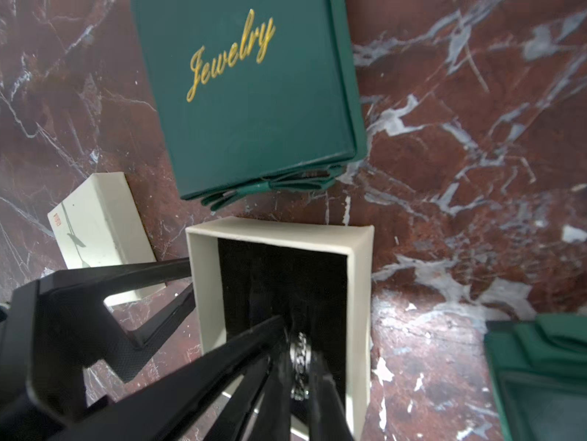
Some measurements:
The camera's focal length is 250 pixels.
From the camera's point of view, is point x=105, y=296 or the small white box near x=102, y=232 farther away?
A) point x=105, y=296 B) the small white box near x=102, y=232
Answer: B
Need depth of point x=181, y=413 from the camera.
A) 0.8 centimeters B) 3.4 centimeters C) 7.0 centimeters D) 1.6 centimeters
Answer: C
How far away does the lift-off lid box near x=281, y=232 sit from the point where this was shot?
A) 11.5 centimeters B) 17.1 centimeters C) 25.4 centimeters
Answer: A
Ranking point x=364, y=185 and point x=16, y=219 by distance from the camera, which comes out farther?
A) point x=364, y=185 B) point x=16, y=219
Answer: B
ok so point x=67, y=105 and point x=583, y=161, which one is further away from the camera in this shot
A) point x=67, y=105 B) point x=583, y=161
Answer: A
